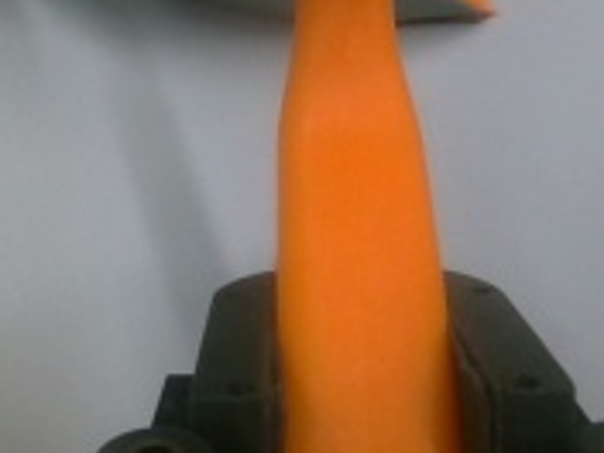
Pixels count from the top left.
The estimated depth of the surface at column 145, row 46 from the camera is 10.0 inches.
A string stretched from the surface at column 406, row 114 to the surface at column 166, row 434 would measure 2.3 inches.
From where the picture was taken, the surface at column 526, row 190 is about 8.9 inches away.
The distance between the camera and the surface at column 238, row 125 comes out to 9.2 inches.
